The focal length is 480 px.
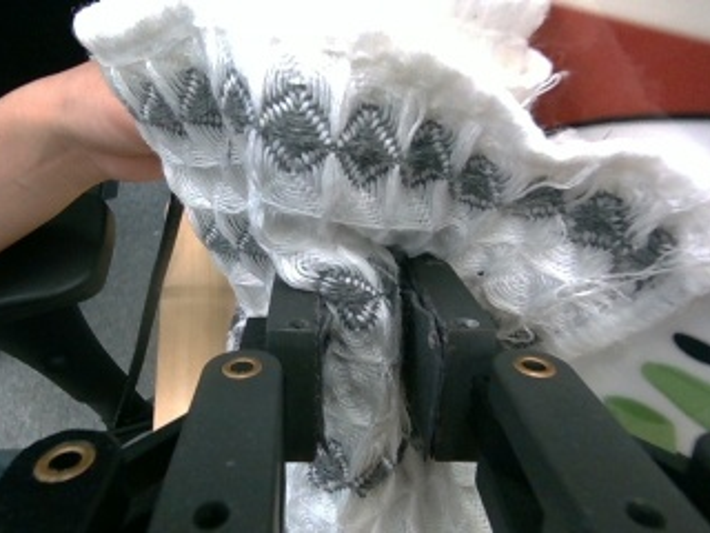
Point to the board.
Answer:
[635,374]

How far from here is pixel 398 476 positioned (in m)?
0.098

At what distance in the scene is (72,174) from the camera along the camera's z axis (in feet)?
0.801

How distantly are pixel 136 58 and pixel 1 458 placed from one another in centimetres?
40.8

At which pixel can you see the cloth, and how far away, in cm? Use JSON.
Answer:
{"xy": [351, 134], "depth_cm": 7.9}

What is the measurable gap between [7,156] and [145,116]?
0.673 feet

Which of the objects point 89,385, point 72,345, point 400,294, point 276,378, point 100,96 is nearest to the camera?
point 276,378

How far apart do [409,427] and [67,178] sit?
234 millimetres

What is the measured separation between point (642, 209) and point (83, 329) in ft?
1.433

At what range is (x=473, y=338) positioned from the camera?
0.076 meters

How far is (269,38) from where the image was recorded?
7.4 centimetres

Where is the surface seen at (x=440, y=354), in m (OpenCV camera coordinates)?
(0.013, 0.014, 0.078)

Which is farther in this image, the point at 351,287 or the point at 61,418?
the point at 61,418

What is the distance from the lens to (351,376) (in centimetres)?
9.0

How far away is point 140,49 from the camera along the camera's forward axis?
7.8 cm

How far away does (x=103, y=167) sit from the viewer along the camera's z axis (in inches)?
9.53

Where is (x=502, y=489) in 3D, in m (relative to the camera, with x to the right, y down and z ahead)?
(0.021, 0.032, 0.070)

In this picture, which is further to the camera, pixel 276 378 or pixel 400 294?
pixel 400 294

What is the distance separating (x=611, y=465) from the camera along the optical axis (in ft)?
0.181
